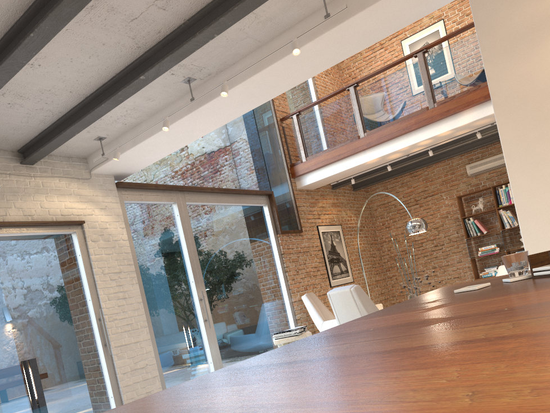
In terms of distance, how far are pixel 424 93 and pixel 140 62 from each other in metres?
4.96

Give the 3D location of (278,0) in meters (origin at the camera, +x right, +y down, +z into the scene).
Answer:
(0.02, -1.39, 3.71)

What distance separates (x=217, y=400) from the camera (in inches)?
27.7

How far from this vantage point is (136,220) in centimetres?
611

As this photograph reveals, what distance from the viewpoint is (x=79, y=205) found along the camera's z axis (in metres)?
5.45

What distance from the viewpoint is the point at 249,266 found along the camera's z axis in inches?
297

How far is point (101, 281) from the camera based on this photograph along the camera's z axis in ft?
17.5

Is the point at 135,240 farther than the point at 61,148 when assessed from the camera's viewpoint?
Yes

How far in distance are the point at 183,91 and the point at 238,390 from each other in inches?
166

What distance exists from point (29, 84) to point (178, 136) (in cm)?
154

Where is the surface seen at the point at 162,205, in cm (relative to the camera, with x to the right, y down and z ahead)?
(-147, 0, 652)

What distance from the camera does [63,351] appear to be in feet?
15.9

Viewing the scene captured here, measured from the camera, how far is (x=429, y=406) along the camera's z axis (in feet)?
1.45

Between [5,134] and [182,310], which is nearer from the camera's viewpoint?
[5,134]

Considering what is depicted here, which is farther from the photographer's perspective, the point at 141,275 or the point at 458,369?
the point at 141,275

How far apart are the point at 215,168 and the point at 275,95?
373 cm

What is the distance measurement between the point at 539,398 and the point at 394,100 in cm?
797

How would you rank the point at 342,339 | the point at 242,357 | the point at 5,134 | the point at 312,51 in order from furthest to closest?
the point at 242,357, the point at 5,134, the point at 312,51, the point at 342,339

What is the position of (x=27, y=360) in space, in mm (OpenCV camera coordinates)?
(-2380, 1456, 4548)

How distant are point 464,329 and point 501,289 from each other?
29.0 inches

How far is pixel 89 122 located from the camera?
4.53 m

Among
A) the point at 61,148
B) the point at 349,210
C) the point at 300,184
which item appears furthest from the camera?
the point at 349,210

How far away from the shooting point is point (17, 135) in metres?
4.79
